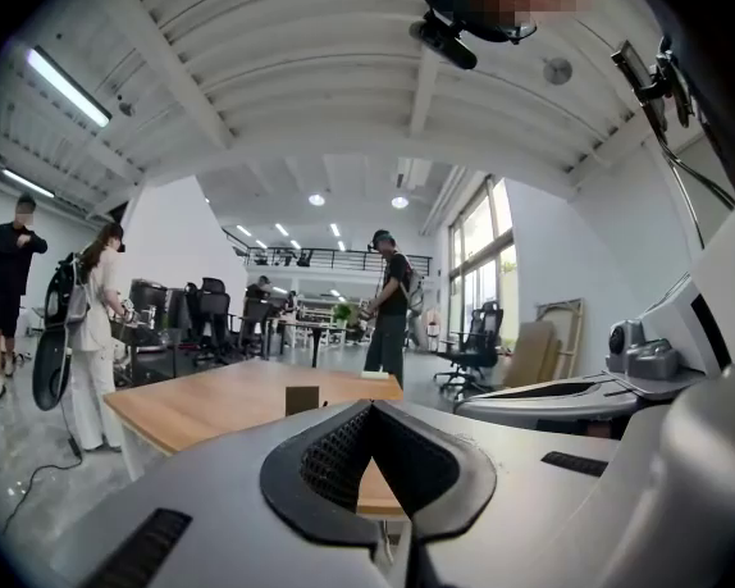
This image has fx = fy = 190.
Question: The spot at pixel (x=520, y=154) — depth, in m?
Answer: ~1.39 meters

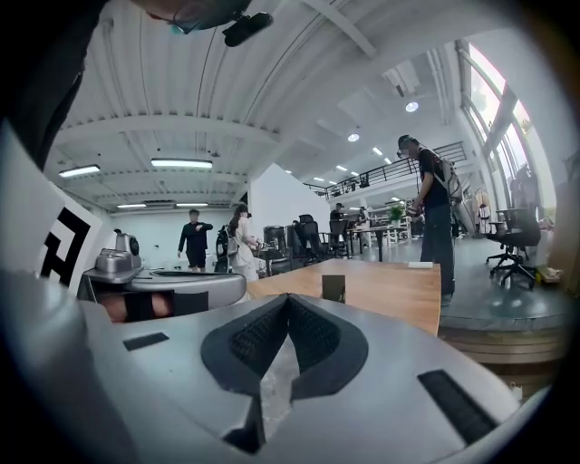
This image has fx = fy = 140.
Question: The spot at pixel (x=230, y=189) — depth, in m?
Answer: ~4.55 meters

